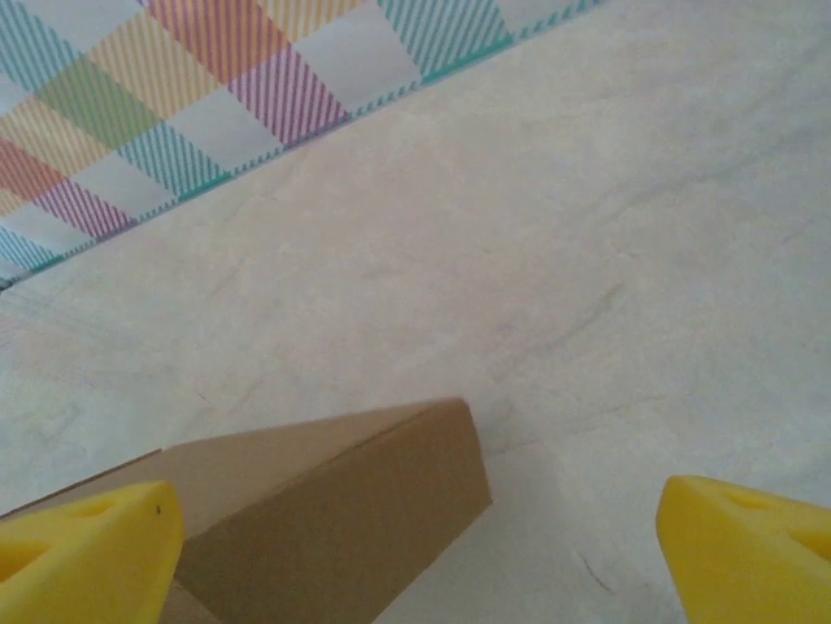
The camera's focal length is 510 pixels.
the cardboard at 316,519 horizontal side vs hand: Left.
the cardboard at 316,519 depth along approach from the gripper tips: 4.5 cm.
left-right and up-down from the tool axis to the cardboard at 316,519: 3.1 cm left and 5.4 cm down.
